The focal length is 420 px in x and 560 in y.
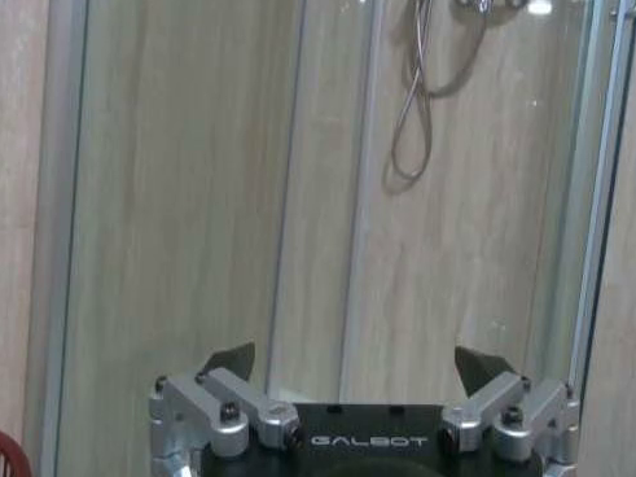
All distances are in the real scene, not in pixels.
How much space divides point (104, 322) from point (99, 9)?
0.385 metres

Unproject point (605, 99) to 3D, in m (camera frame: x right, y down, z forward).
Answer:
(0.557, -0.202, 0.789)

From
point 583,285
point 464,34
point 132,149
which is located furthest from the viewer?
point 464,34

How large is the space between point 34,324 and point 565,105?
3.895 feet

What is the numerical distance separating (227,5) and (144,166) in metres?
0.267

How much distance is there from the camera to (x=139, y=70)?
2.379ft

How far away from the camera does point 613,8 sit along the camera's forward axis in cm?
77.6

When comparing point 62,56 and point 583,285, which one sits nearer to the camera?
point 62,56

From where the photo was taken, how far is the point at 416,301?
4.294 feet

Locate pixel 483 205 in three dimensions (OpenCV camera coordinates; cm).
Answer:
(49.1, -7.5, 123.4)

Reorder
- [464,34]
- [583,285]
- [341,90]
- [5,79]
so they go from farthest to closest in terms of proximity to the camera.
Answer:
1. [341,90]
2. [464,34]
3. [583,285]
4. [5,79]

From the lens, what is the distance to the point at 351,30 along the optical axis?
4.415 ft

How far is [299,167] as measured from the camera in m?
1.418

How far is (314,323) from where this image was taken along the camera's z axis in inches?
55.80

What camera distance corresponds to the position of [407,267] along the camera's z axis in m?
1.314

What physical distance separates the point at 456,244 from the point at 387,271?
218mm

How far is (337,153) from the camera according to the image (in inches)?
54.11

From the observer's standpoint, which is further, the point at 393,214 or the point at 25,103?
the point at 393,214

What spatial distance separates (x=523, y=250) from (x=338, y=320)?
0.584m

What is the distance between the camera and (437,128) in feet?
4.170

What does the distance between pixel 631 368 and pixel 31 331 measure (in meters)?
1.381

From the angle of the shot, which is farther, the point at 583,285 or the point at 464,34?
the point at 464,34

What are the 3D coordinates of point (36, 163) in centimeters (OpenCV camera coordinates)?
(-43.0, -8.6, 66.5)
